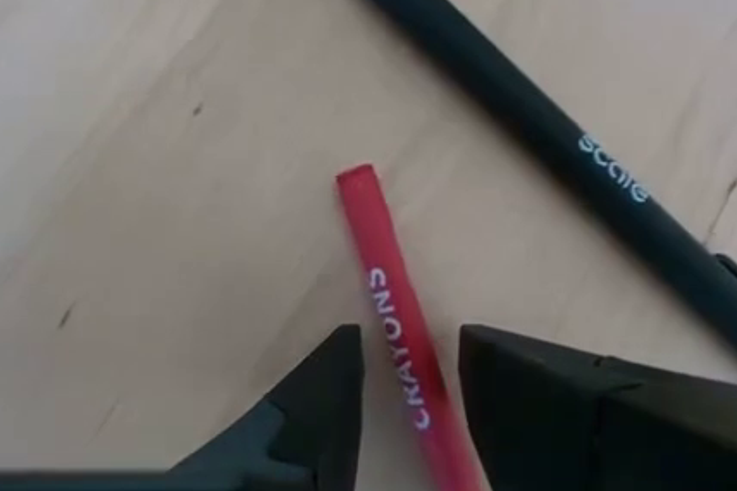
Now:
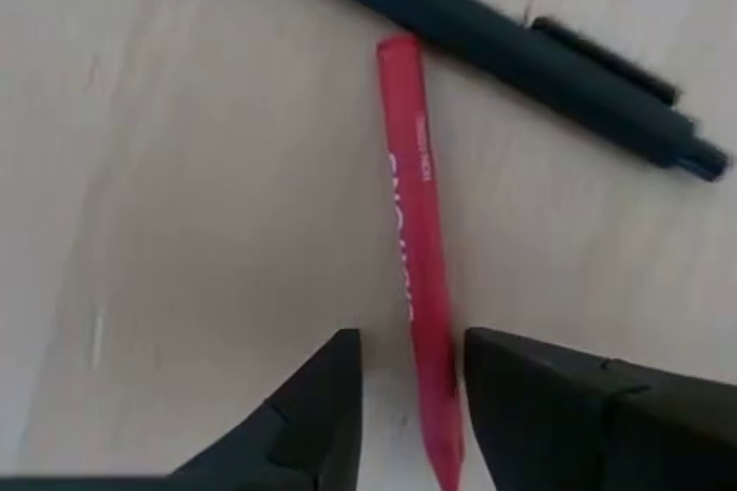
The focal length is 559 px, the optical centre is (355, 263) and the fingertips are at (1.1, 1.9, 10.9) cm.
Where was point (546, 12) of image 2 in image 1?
[724, 250]
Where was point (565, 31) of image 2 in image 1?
out of view
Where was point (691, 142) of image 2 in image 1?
out of view
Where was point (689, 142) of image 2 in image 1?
out of view
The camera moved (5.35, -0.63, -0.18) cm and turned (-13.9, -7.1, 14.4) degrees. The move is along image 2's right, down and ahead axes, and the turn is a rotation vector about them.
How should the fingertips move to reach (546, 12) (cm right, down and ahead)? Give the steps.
In image 1: (724, 250)
Lens distortion: small
Corrected for the turn = (724, 250) rotated by (13.9, 7.1, -14.4) degrees = (824, -15)
Disparity in x = 824 − 546 = 278 px
Pixels from centre = 824 − 355 = 469 px
Depth = (focal length × move right − pixels from centre × move ahead) / disparity = (559 × 5.35 − 469 × (-0.18)) / 278 = (2990.65 − (-84.42)) / 278 = 3075.07 / 278 = 11.1 cm
Right of the camera = (x − centre x) × depth / focal length = (546 − 355) × 11.1 / 559 = 3.8 cm
Down from the camera = (y − centre y) × depth / focal length = (12 − 263) × 11.1 / 559 = -5.0 cm
From the fingertips = (right, down, depth) − fingertips = (3.8, -5.0, 11.1) − (1.1, 1.9, 10.9) = (2.7, -6.9, 0.2) cm
Is that point where the fingertips would close? no
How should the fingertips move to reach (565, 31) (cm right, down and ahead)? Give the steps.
In image 1: out of view, so can't triangulate
Depth by eye ≈ 10.1 cm
Right of the camera = (x − centre x) × depth / focal length = (565 − 355) × 10.1 / 559 = 3.8 cm
Down from the camera = (y − centre y) × depth / focal length = (31 − 263) × 10.1 / 559 = -4.2 cm
From the fingertips = (right, down, depth) − fingertips = (3.8, -4.2, 10.1) − (1.1, 1.9, 10.9) = (2.7, -6.1, -0.8) cm
Is that point where the fingertips would close? no
